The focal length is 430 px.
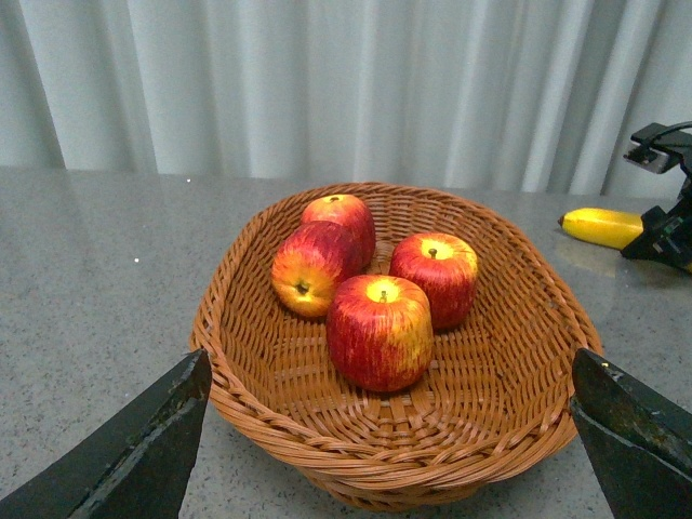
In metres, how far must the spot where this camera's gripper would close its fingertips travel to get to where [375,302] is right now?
0.151

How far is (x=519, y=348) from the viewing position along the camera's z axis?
0.954 feet

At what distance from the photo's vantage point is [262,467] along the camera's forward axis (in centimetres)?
23.9

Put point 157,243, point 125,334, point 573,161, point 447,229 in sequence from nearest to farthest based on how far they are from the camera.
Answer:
1. point 125,334
2. point 447,229
3. point 157,243
4. point 573,161

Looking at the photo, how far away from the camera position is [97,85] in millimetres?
641

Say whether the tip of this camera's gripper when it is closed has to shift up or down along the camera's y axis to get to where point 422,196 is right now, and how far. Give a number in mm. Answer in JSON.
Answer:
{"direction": "up", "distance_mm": 92}

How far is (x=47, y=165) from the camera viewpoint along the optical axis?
0.703 m

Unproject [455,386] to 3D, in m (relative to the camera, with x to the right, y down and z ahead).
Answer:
(0.072, 0.079, 0.282)

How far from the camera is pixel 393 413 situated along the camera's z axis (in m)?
0.262

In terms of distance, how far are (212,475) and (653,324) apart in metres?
0.371

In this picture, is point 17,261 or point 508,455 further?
point 17,261

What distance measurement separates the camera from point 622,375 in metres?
0.086

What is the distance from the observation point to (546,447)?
17.6 centimetres

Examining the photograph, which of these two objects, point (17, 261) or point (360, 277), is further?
point (17, 261)

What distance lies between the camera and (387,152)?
66.1cm

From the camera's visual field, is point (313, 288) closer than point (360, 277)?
No

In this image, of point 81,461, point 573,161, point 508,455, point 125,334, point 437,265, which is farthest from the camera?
point 573,161

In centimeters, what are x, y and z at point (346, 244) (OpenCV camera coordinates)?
(0.1, -1.6, 32.4)

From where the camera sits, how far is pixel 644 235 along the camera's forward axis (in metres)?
0.452

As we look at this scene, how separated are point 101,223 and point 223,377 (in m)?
0.395

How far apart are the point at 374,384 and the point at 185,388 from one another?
183 mm

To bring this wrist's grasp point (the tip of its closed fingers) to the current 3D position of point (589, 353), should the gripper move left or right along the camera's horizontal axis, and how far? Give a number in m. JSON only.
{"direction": "right", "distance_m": 0.045}

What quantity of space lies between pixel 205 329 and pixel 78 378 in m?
0.124

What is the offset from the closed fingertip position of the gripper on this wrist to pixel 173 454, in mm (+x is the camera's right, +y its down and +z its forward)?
(-42, 14, -20)

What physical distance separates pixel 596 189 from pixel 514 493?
0.576 metres

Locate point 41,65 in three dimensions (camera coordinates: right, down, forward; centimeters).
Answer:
(-43.4, -28.6, 60.9)

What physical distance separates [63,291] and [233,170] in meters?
0.375
